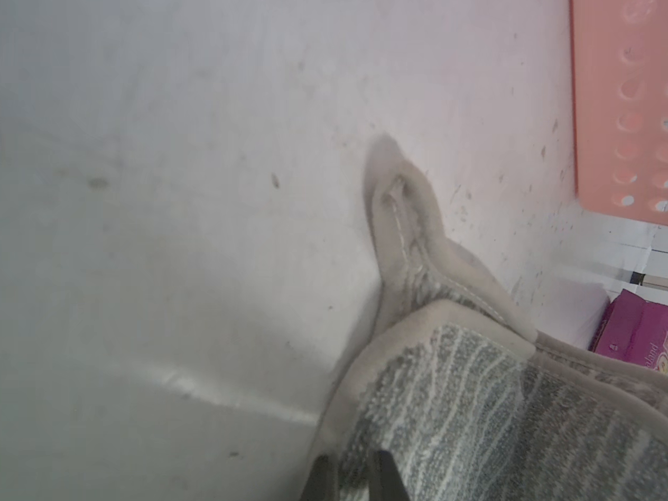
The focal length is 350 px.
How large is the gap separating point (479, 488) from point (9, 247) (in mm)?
150

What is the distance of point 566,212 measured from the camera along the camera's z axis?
0.20 metres

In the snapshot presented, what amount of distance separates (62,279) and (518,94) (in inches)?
5.38

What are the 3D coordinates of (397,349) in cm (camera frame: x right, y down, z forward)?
(1.6, 2.4, 9.1)

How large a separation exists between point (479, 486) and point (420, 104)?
0.12 meters

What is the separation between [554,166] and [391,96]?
12.5cm

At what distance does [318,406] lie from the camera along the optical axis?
0.294 feet

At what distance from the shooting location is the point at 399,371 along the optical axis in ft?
0.30

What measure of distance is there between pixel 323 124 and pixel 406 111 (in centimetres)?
2.6

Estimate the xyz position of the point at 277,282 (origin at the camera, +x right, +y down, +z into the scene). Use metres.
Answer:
(-0.011, 0.006, 0.070)

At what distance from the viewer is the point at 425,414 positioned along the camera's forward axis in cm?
10.1

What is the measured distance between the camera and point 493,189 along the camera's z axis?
128mm

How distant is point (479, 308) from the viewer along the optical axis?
0.11 metres

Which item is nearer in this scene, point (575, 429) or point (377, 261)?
point (377, 261)

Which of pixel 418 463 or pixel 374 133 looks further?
pixel 418 463

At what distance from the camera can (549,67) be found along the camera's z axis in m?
0.14

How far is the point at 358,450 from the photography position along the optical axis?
88 mm

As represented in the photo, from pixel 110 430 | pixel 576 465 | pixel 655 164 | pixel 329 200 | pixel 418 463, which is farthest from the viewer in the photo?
pixel 655 164

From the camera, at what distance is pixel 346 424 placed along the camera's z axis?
0.284ft

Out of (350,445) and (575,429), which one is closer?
(350,445)

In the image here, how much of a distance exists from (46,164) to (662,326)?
46.8cm

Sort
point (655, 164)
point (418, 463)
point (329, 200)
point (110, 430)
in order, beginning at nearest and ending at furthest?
point (110, 430) → point (329, 200) → point (418, 463) → point (655, 164)

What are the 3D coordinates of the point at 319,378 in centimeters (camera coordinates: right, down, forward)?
(-0.3, 3.0, 8.7)
